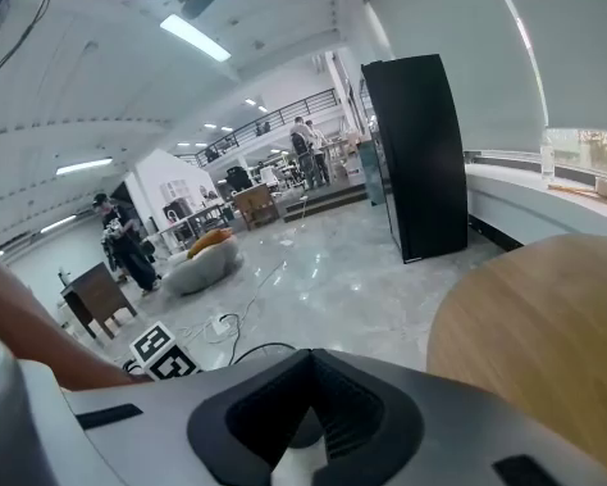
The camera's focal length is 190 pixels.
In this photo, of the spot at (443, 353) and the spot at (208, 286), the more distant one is the spot at (208, 286).
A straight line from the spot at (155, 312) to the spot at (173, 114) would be 371 cm long.
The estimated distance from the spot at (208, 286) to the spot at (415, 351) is 181 cm.
